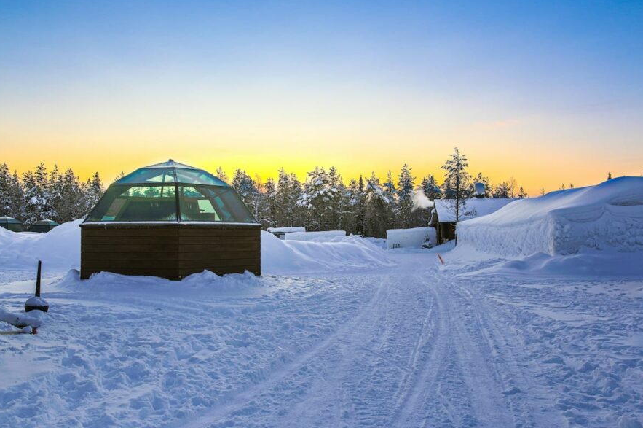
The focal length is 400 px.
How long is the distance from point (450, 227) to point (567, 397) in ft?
124

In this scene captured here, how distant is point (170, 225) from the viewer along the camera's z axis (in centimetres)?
1050

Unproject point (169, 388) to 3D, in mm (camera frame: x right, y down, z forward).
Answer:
(-1525, 1745, 4012)

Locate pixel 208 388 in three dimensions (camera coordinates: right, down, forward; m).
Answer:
(-1.12, 1.74, 3.98)

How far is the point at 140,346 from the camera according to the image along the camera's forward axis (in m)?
5.26

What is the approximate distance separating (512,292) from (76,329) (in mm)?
9493

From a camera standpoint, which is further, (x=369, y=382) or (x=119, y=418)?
(x=369, y=382)

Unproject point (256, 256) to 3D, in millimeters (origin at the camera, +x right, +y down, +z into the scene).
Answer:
(-1988, 1297, 12289)

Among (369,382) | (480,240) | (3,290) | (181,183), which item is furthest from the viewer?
(480,240)

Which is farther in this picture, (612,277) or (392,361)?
(612,277)

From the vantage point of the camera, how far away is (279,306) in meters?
8.42

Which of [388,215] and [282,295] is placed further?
[388,215]

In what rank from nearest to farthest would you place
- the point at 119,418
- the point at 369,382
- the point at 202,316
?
1. the point at 119,418
2. the point at 369,382
3. the point at 202,316

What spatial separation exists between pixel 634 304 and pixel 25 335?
1070cm

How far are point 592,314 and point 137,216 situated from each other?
10.7m

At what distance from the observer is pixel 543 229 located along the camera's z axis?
1458cm

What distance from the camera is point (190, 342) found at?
554 centimetres

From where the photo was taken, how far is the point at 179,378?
13.7ft

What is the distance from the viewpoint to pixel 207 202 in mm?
11835

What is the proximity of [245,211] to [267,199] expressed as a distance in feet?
168

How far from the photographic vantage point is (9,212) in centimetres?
5859

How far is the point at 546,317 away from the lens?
710 cm

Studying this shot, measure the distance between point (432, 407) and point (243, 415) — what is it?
164 cm
